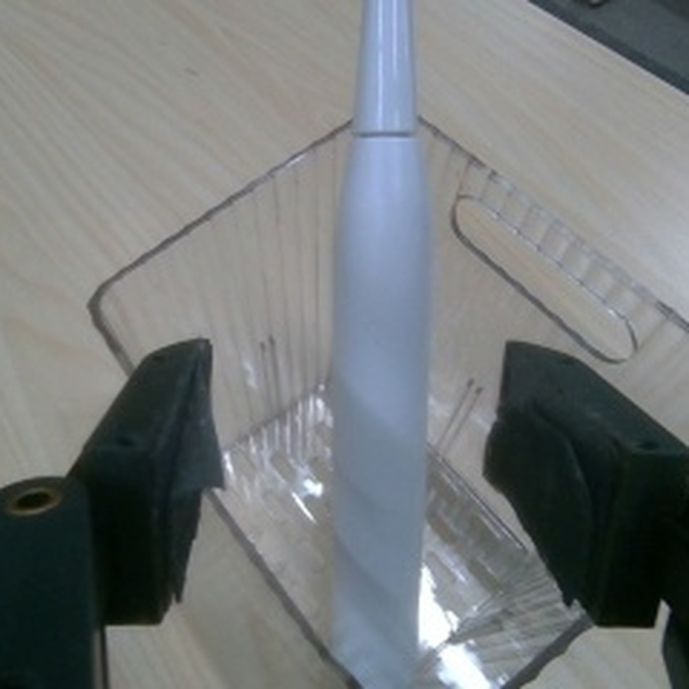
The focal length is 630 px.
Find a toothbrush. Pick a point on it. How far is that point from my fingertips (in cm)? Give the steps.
Where the fingertips would meet: at (346, 380), depth ≈ 11.2 cm
Toothbrush: at (380, 357), depth ≈ 14.7 cm
Ahead = object depth − fingertip depth = 14.7 − 11.2 = 3.5 cm
Right of the fingertips ≈ 1.1 cm
Down from the fingertips ≈ -0.3 cm
Distance = √(ahead² + right² + down²) = √(3.5² + 1.1² + (-0.3)²) = 3.7 cm
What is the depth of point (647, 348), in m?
0.129
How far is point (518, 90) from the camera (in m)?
0.339
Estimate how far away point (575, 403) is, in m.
0.083
